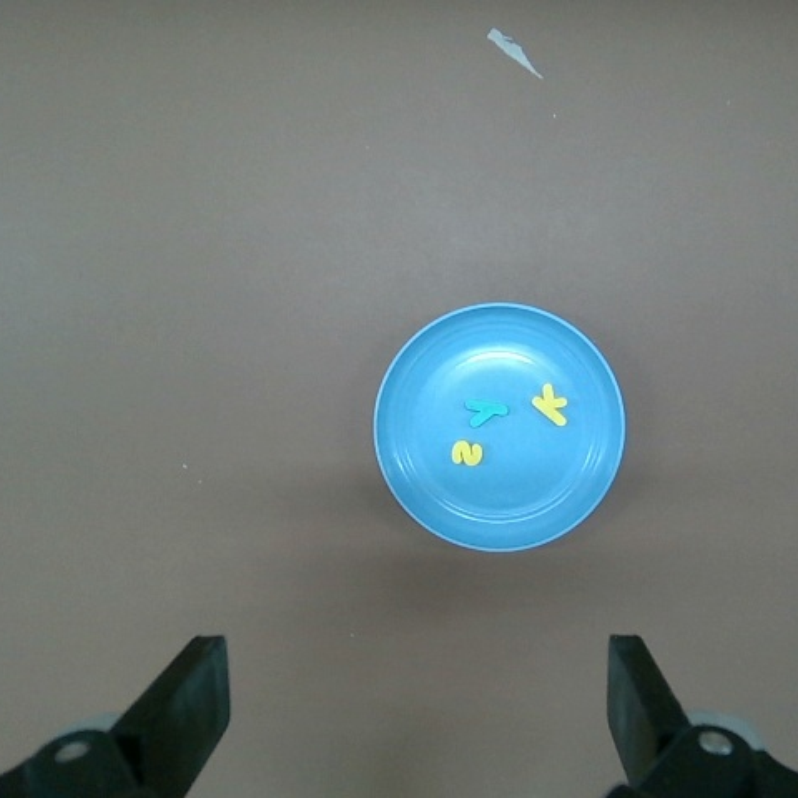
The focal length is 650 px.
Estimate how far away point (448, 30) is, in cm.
50.5
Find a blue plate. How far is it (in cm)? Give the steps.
Pixel: (497, 411)
Endpoints: (374, 428), (624, 428)
Apparent size = 624 - 374 = 250 px
Actual size ~ 19.6 cm
Distance from the camera = focal length * actual size / apparent size = 650 * 19.6 / 250 = 51.0 cm
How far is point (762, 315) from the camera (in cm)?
51.9
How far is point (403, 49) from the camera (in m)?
0.506
